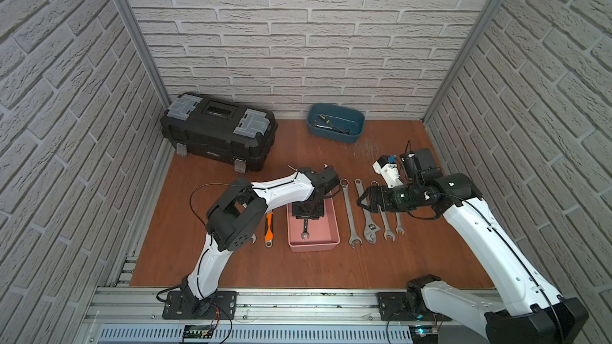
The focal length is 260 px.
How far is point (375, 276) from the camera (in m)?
0.814
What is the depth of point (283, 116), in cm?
126.6
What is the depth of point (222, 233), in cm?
53.5
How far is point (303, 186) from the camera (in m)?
0.643
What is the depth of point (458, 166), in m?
1.048
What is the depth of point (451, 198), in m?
0.492
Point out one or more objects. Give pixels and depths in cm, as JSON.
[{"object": "screwdriver in teal bin", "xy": [322, 122], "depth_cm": 120.8}, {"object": "teal plastic bin", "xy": [339, 122], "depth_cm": 121.4}, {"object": "black plastic toolbox", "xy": [254, 131], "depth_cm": 93.8}]
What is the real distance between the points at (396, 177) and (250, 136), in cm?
49.0
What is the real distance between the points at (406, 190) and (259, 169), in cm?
57.5
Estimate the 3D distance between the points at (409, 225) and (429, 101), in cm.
58.9
